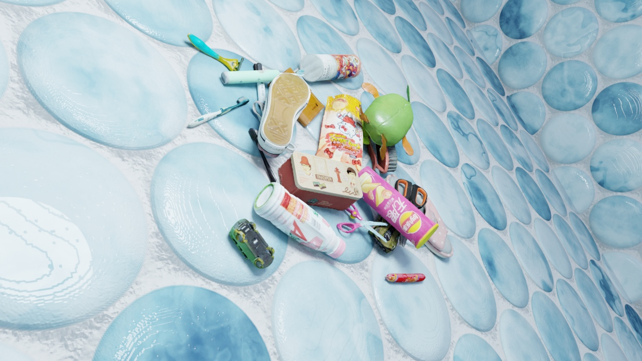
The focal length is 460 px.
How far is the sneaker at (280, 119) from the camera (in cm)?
95.7
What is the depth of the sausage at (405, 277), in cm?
104.8
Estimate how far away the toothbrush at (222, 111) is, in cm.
89.8
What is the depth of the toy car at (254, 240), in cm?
77.0
